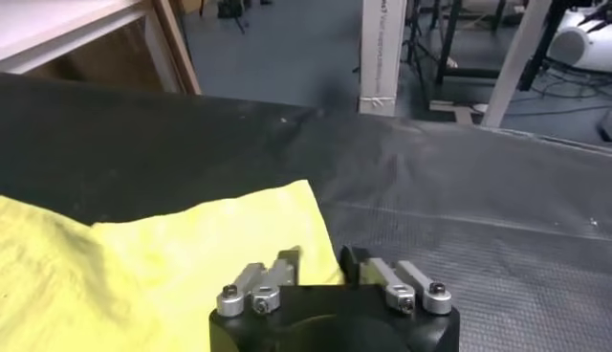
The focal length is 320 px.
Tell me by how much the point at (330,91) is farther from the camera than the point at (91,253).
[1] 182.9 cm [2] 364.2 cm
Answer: 1
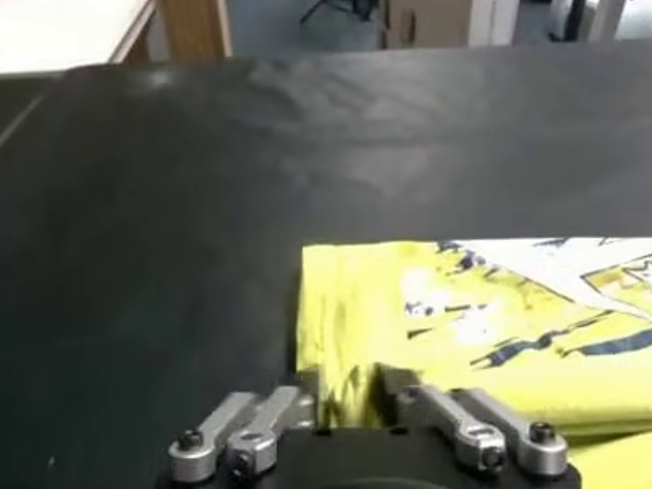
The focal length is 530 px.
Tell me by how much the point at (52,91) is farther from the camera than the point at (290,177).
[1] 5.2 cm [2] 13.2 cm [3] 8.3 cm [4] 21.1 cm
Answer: 2
